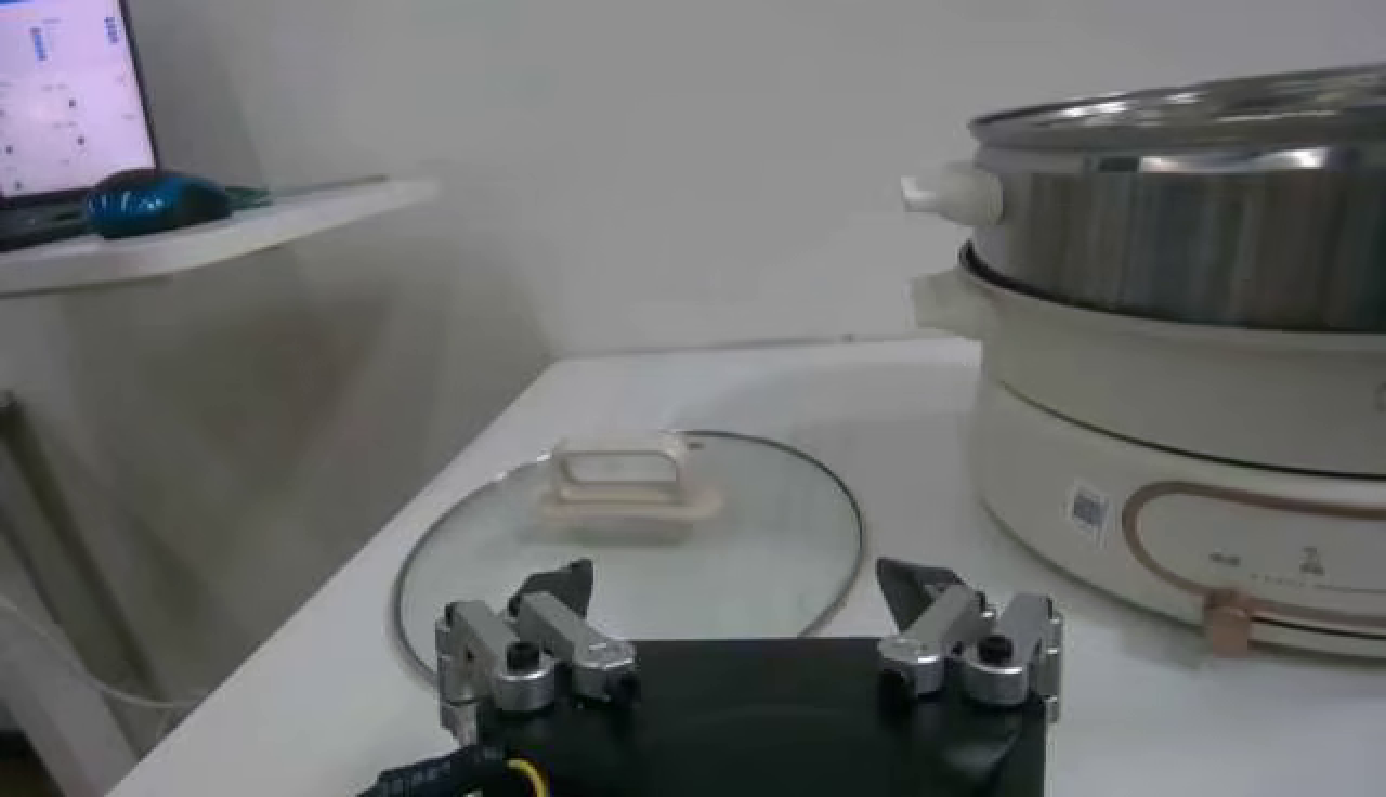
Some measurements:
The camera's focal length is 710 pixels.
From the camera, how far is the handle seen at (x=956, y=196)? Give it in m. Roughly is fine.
0.35
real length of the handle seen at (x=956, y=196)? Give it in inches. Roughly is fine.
2
